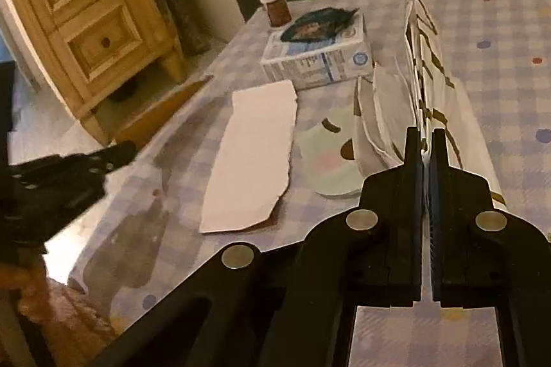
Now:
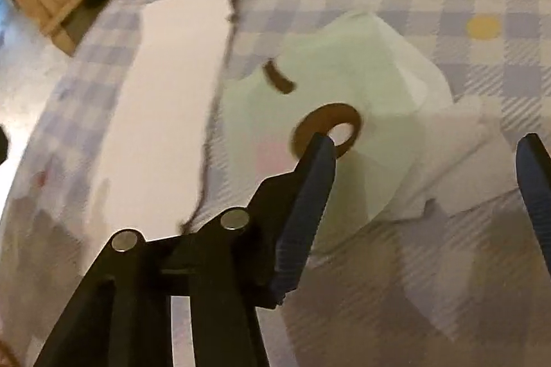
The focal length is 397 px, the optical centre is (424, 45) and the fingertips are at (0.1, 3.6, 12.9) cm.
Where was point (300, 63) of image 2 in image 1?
[341, 120]
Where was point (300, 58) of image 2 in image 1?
[340, 118]
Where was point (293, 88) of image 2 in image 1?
[339, 130]
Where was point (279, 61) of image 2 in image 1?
[329, 119]
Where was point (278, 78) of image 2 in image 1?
[330, 126]
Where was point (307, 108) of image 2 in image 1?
[347, 139]
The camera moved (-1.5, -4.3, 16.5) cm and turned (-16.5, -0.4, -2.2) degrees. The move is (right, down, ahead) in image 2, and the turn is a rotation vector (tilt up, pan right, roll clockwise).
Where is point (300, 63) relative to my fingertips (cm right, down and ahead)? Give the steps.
Match in image 1: (341, 120)
Lens distortion: small
With the camera's turn undone = (341, 120) rotated by (16.5, 0.4, 2.2) degrees = (344, 2)
Disparity in y = 2 − 63 = -61 px
Pixels from centre = 2 − 45 = -43 px
Depth = (focal length × move down − pixels from centre × move ahead) / disparity = (397 × (-4.3) − (-43) × 16.5) / (-61) = (-1707.1 − (-709.5)) / (-61) = -997.6 / (-61) = 16.4 cm
Right of the camera ≈ -5.3 cm
Down from the camera ≈ 0.8 cm
Offset = (right, down, depth) − fingertips = (-5.3, 0.8, 16.4) − (0.1, 3.6, 12.9) = (-5.4, -2.8, 3.5) cm
Between the fingers? no
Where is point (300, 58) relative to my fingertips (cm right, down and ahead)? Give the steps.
Match in image 1: (340, 118)
Lens distortion: small
With the camera's turn undone = (340, 118) rotated by (16.5, 0.4, 2.2) degrees = (343, 0)
Disparity in y = 0 − 58 = -58 px
Pixels from centre = 0 − 45 = -45 px
Depth = (focal length × move down − pixels from centre × move ahead) / disparity = (397 × (-4.3) − (-45) × 16.5) / (-58) = (-1707.1 − (-742.5)) / (-58) = -964.6 / (-58) = 16.6 cm
Right of the camera ≈ -5.4 cm
Down from the camera ≈ 0.5 cm
Offset = (right, down, depth) − fingertips = (-5.4, 0.5, 16.6) − (0.1, 3.6, 12.9) = (-5.5, -3.1, 3.7) cm
Between the fingers? no
